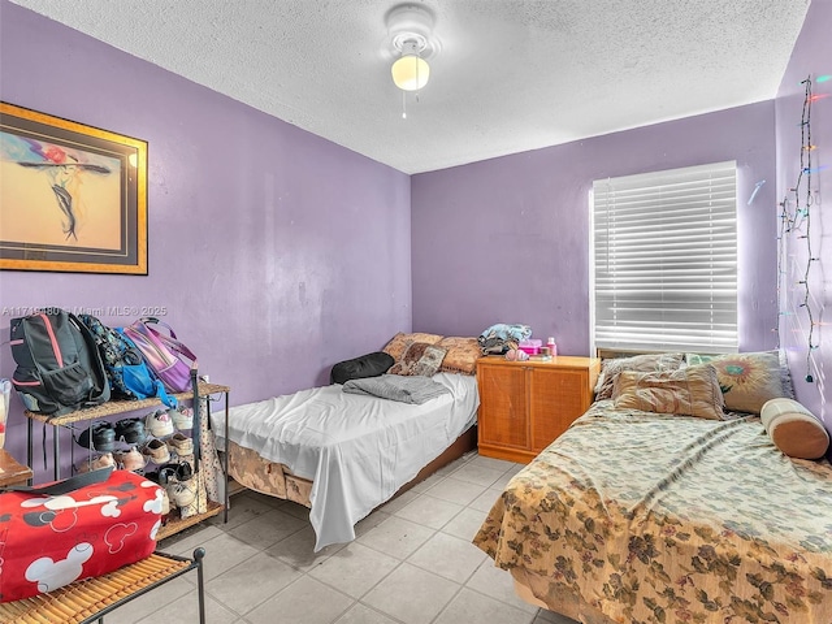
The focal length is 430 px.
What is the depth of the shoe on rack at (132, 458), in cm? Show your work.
Endpoints: (117, 466), (144, 456)
Real span ≈ 14.1 cm
Apparent span = √((144 − 117)² + (466 − 456)²) = 29 px
Distance = focal length × real span / apparent span = 430 × 14.1 / 29 = 209.1 cm
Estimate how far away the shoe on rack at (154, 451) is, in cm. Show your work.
Endpoints: (142, 452), (170, 452)
Real span ≈ 14.8 cm
Apparent span = 170 − 142 = 28 px
Distance = focal length × real span / apparent span = 430 × 14.8 / 28 = 227.3 cm
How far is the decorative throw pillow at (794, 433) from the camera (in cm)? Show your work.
Endpoints: (766, 402), (821, 458)
Real span ≈ 33.7 cm
Apparent span = √((821 − 766)² + (458 − 402)²) = 78 px
Distance = focal length × real span / apparent span = 430 × 33.7 / 78 = 185.8 cm
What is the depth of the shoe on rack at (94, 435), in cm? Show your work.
Endpoints: (77, 439), (116, 439)
Real span ≈ 18.6 cm
Apparent span = 116 − 77 = 39 px
Distance = focal length × real span / apparent span = 430 × 18.6 / 39 = 205.1 cm
